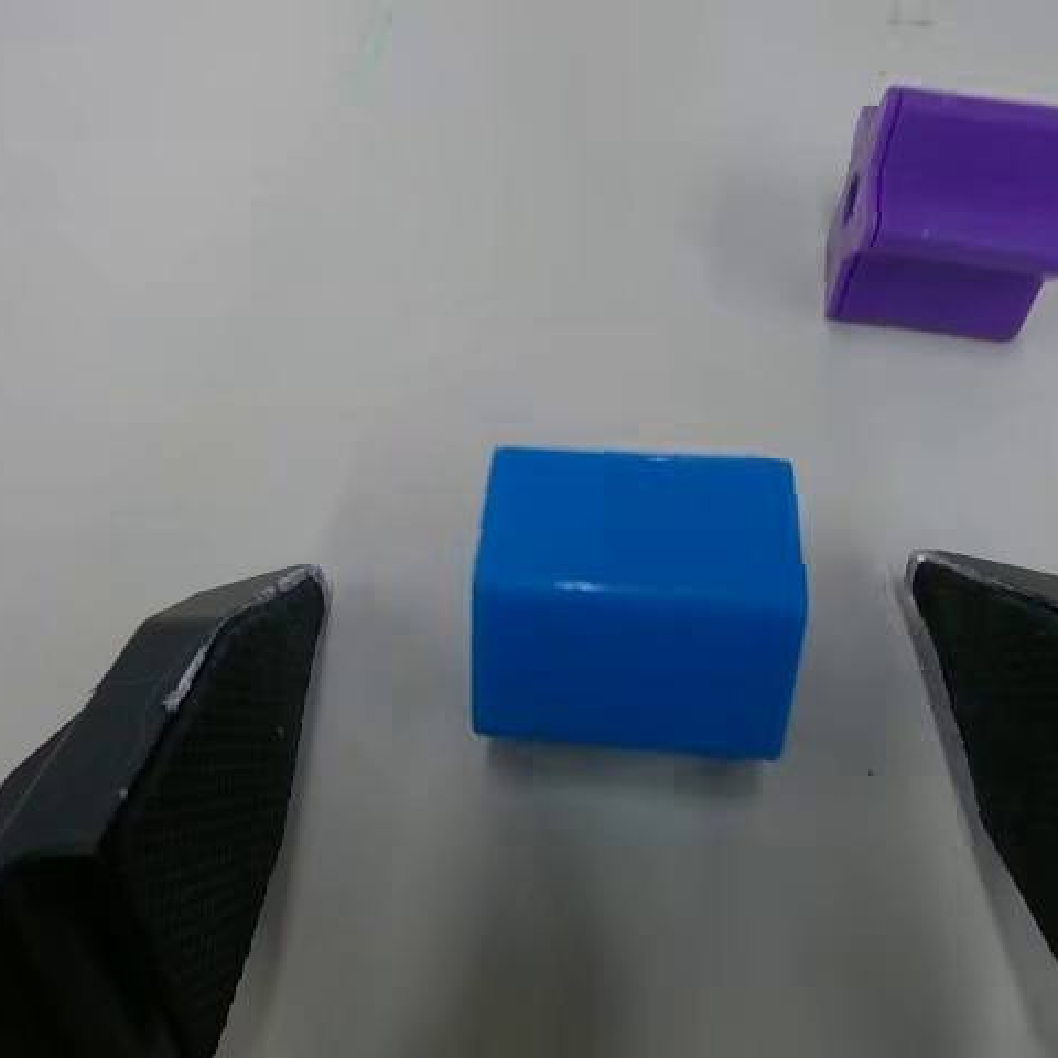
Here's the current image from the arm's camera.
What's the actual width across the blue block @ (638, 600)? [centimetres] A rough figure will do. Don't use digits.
Three centimetres
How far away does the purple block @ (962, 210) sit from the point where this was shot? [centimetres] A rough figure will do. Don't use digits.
Eleven centimetres
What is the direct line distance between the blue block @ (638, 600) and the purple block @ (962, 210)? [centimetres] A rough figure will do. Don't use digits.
Eight centimetres
